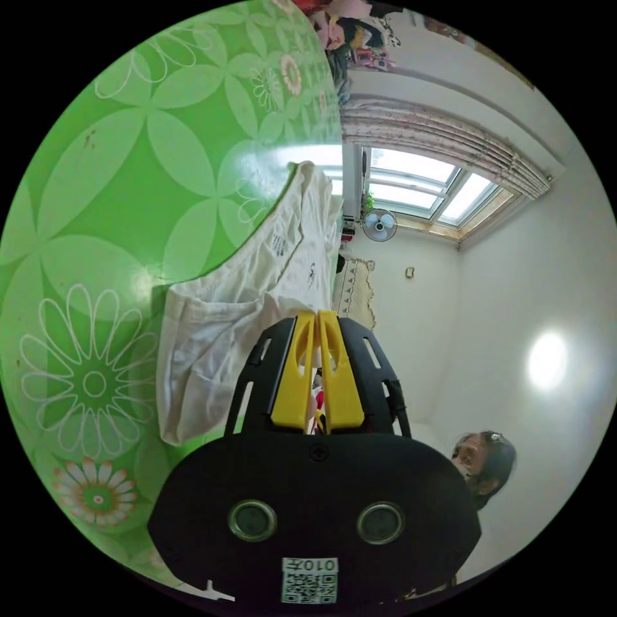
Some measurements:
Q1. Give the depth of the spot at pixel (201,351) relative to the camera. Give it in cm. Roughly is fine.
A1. Maybe 10 cm.

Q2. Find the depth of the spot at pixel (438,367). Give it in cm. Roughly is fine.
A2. About 231 cm from the camera.

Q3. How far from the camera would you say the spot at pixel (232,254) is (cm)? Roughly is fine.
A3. Its depth is about 12 cm.

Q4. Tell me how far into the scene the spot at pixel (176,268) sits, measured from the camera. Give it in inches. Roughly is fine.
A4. Around 3 in.

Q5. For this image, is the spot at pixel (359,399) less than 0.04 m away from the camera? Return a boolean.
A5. False

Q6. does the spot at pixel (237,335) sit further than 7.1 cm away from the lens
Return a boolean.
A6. True

